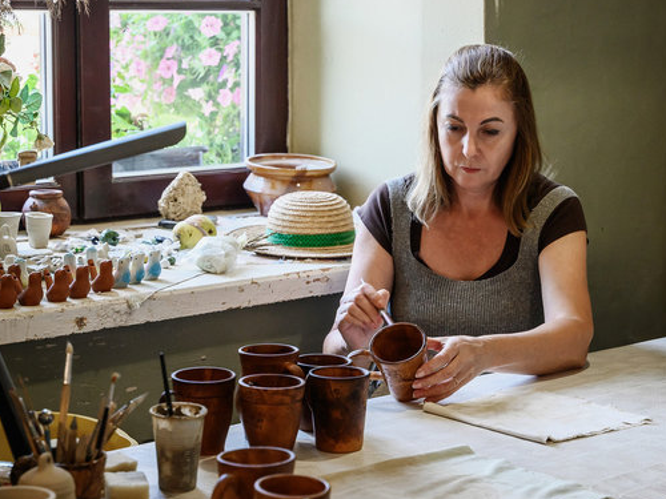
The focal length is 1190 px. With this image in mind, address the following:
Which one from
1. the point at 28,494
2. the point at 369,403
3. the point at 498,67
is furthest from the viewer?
the point at 498,67

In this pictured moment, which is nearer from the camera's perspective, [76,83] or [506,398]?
[506,398]

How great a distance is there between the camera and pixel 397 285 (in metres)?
2.72

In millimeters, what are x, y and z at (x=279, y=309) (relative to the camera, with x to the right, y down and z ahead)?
(-139, 155, 3066)

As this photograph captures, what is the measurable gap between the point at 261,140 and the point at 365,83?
41cm

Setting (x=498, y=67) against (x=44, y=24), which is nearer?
(x=498, y=67)

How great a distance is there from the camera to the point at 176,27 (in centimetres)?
349

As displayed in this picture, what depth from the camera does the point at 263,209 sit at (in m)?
3.50

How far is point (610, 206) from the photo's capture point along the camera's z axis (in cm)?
351

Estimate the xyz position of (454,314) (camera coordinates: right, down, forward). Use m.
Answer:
(0.27, 0.15, 2.64)

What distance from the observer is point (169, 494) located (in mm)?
1673

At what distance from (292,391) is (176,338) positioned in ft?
3.98

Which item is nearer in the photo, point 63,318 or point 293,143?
point 63,318

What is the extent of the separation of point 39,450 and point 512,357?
1.00 metres

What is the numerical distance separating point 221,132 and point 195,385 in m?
1.97

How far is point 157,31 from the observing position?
344 centimetres

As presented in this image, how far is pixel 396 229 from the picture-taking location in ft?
8.87

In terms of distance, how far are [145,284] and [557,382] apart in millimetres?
1058

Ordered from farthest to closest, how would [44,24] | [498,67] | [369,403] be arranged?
[44,24], [498,67], [369,403]

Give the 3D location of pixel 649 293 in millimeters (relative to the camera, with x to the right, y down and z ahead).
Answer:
(987, 137, 3674)

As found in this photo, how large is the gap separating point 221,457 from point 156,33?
213 cm

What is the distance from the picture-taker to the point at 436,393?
2105 mm

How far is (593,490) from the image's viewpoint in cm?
171
